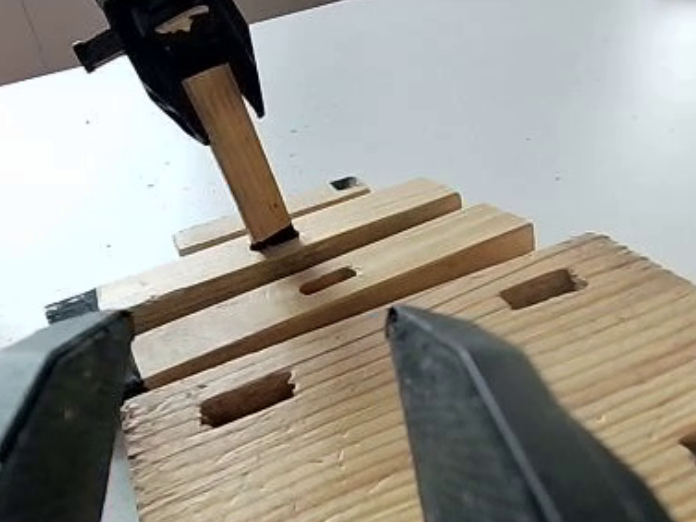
Not the pixel distance, the real one: how far is the surface at (525, 362) from the surface at (534, 163)?
33.8 cm.

Find which of the surface at (344, 205) and the surface at (604, 345) lies farther from the camera.
The surface at (344, 205).

distance from camera to the surface at (180, 367)?
22.9 cm.

How far from the camera would you say the surface at (303, 338) is?
23.1 cm.

Guess how far the surface at (525, 362) is from the lens.
7.6 cm.

So how far away from us is the surface at (534, 163) in this picture?
39.1 cm.

